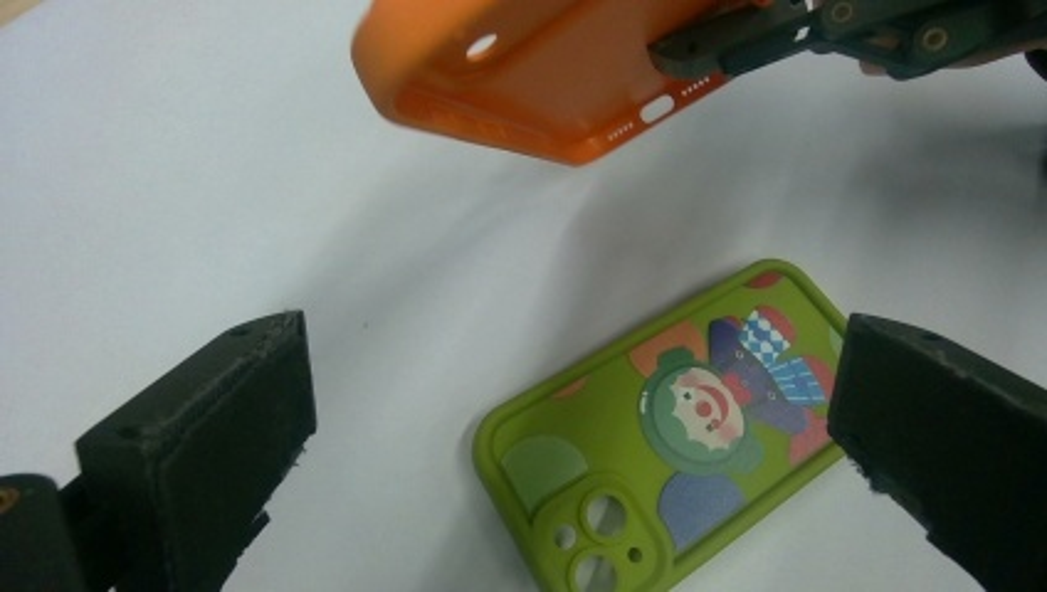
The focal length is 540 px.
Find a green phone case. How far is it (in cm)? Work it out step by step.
Pixel: (667, 432)
Edges: (625, 336), (737, 533)
Size in pixels = sqrt((737 - 625)^2 + (533 - 336)^2) = 227 px
Physical size: about 7.4 cm
Distance from the camera = focal length * physical size / size in pixels = 540 * 7.4 / 227 = 17.6 cm
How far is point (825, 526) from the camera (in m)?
0.186
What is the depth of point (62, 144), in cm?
23.3
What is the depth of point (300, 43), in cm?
27.2
